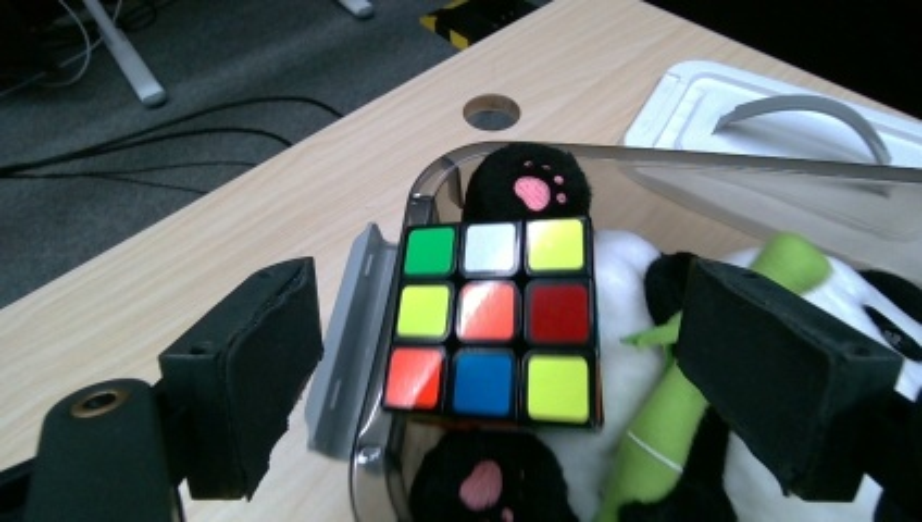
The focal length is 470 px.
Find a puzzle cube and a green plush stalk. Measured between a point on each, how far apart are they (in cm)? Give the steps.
Puzzle cube: at (494, 320), depth ~ 14.0 cm
Green plush stalk: at (659, 425), depth ~ 15.2 cm
Difference in the image plane ~ 6.5 cm
Depth difference = 15.2 - 14.0 = 1.2 cm
Straight-line distance = sqrt(difference in the image plane**2 + depth difference**2) = sqrt(6.5**2 + 1.2**2) = 6.6 cm
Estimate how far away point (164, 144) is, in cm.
132.2
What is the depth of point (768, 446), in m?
0.074
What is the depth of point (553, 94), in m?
0.424
